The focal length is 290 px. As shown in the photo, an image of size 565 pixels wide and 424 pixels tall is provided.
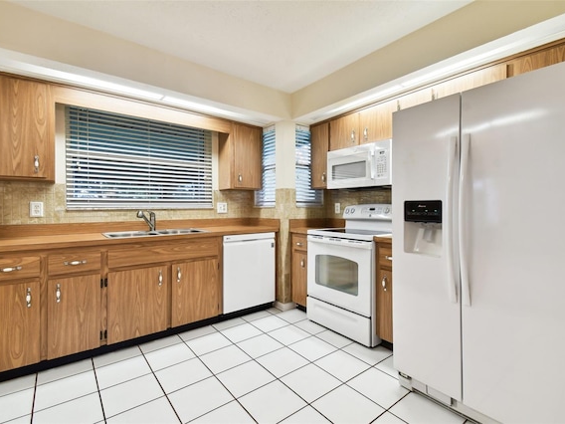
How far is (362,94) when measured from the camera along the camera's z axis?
102 inches

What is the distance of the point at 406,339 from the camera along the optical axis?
5.89 ft

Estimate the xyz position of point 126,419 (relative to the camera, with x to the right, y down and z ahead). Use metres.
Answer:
(-0.86, 1.15, 1.62)

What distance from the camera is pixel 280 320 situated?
301 cm

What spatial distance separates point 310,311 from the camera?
2956 millimetres

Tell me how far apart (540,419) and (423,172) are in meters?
1.29

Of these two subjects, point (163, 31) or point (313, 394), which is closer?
point (313, 394)

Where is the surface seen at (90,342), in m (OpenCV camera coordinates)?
(-1.45, 0.99, 2.23)

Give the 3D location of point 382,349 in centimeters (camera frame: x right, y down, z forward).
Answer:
(83, 114, 236)

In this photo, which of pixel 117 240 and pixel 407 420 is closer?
pixel 407 420

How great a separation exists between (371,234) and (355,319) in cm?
78

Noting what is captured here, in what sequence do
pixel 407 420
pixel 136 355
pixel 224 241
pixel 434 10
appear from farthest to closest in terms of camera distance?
pixel 224 241, pixel 136 355, pixel 434 10, pixel 407 420

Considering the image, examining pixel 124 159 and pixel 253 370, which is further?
pixel 124 159

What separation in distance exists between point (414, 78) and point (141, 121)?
265 cm

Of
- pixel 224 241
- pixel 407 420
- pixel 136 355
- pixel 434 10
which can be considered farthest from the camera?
pixel 224 241

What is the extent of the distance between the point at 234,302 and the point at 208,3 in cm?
257

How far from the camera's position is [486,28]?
1.77 meters

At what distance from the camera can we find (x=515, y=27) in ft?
5.45

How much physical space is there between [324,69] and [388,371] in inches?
105

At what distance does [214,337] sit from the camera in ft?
8.61

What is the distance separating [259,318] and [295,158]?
1.84 meters

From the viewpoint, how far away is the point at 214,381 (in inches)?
76.9

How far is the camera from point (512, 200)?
134 cm
